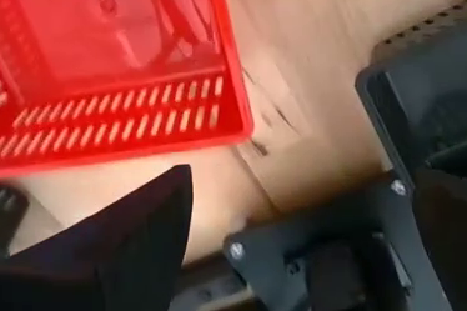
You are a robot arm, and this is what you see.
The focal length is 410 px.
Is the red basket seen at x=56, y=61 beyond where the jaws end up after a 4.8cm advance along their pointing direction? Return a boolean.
True
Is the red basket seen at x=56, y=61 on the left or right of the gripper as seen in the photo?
That's left.
